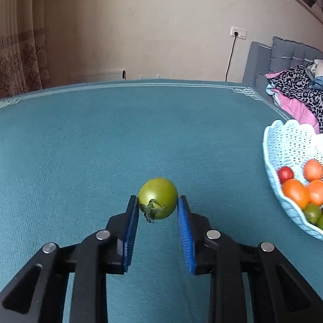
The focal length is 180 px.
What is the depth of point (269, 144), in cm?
21.3
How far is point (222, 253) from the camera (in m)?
0.06
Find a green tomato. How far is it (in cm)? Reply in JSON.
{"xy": [158, 198], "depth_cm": 11.2}
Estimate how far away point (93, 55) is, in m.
1.11
